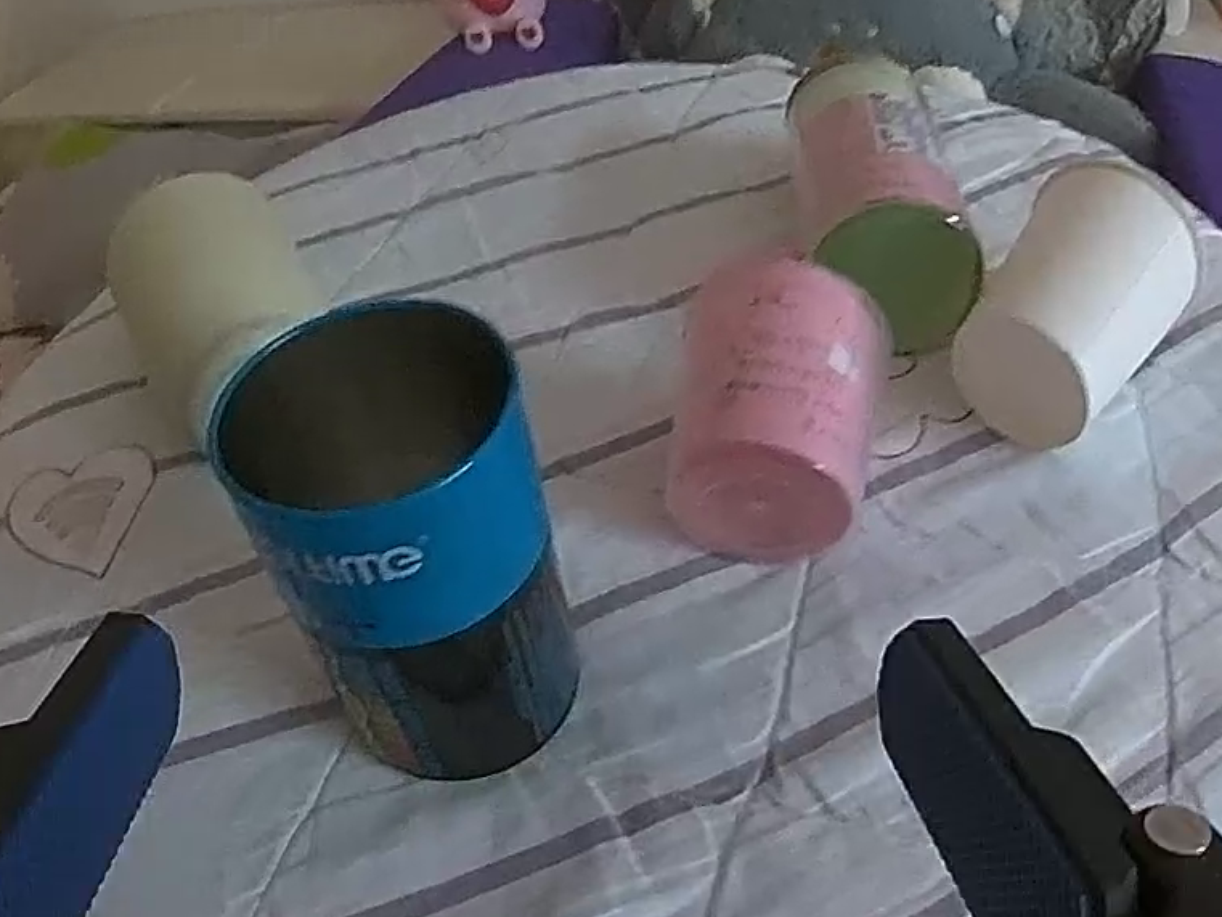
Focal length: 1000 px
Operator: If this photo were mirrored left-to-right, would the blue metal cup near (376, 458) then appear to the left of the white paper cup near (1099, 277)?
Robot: No
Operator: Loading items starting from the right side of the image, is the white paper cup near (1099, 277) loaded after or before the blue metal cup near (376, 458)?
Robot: Before
